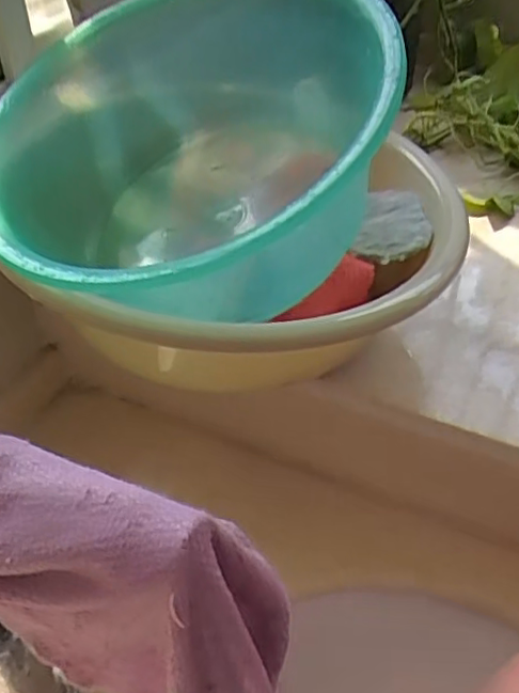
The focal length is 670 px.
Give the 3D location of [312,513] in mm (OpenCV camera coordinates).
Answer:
(45, 143, 570)

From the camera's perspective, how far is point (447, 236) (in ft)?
1.607

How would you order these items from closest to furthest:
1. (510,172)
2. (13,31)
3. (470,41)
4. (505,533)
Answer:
1. (505,533)
2. (13,31)
3. (510,172)
4. (470,41)

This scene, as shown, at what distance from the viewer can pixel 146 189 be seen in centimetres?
58.0

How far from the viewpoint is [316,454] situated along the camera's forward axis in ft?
1.838

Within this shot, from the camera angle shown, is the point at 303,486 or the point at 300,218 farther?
the point at 303,486

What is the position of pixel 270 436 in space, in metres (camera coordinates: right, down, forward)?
(0.010, 0.078, 0.579)

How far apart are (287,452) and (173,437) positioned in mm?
109

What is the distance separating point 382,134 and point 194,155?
0.246m

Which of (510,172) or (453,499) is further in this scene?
(510,172)

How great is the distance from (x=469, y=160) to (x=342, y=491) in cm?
41.1

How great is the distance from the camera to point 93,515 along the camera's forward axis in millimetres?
215

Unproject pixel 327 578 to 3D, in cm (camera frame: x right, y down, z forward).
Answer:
(5.8, 19.7, 56.4)

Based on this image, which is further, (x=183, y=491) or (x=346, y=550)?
(x=183, y=491)

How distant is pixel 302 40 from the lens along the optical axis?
0.547 m

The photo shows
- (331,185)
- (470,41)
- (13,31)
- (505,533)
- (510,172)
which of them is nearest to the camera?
(331,185)

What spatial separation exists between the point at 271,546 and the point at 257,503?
0.039 metres

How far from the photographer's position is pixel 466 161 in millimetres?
751

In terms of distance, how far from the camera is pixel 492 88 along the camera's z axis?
30.65 inches

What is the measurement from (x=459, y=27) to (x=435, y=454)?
60.7 cm

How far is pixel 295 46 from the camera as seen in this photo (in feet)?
1.836

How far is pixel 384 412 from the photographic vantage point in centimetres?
48.8

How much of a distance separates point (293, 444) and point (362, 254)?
7.07 inches
